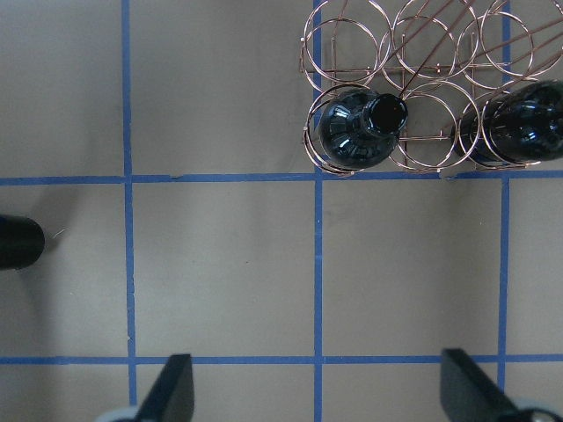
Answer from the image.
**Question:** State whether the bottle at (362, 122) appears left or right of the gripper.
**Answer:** Looks like right.

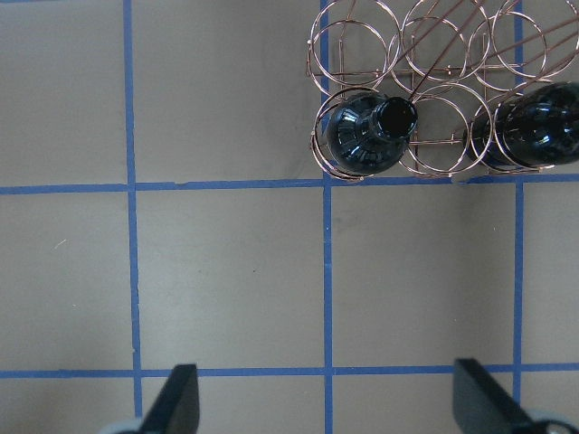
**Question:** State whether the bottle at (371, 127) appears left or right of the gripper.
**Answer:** Looks like right.

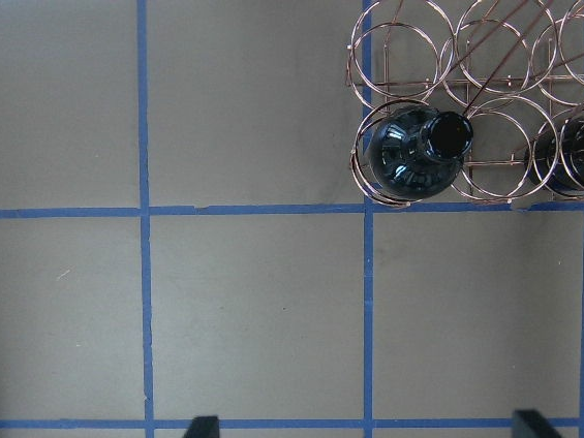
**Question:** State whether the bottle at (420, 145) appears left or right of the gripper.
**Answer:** Looks like right.

